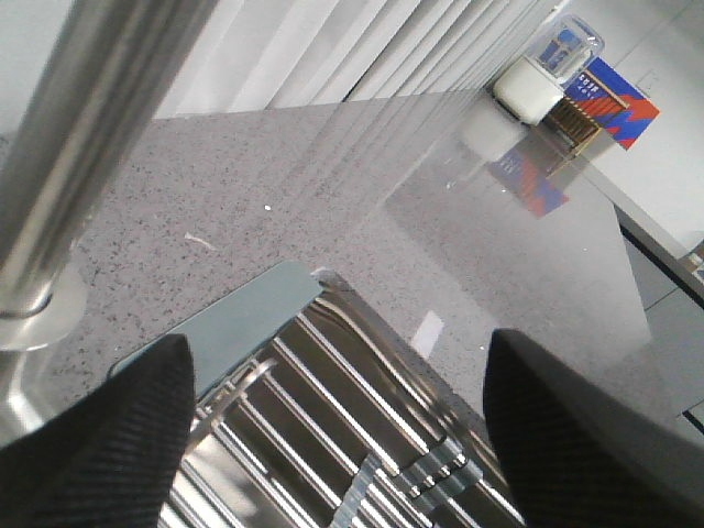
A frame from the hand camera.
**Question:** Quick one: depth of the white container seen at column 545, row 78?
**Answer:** 71.6in

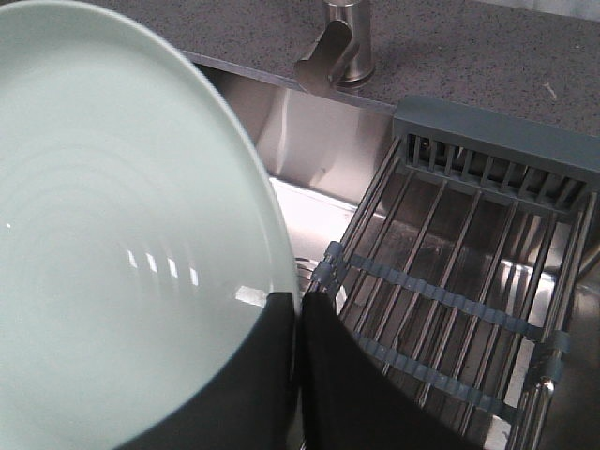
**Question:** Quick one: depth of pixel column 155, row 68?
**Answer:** 6.1in

